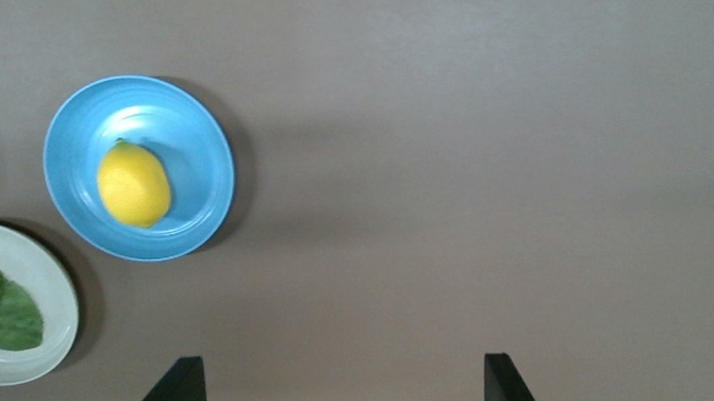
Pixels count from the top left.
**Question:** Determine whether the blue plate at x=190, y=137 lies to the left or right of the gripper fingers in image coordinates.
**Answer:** Left.

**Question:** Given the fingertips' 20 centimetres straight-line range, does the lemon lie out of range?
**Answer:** Yes.

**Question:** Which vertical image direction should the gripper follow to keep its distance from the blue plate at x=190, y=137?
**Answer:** Down.

